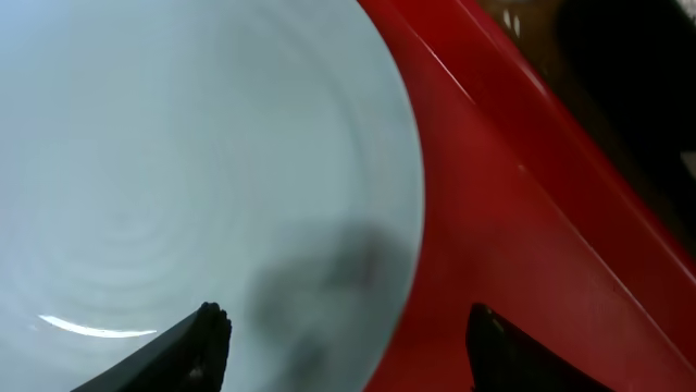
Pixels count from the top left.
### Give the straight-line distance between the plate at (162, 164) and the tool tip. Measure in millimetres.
75 millimetres.

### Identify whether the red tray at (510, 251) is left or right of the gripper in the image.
It's right for the red tray at (510, 251).

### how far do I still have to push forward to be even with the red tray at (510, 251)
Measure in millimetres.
29 millimetres ahead.

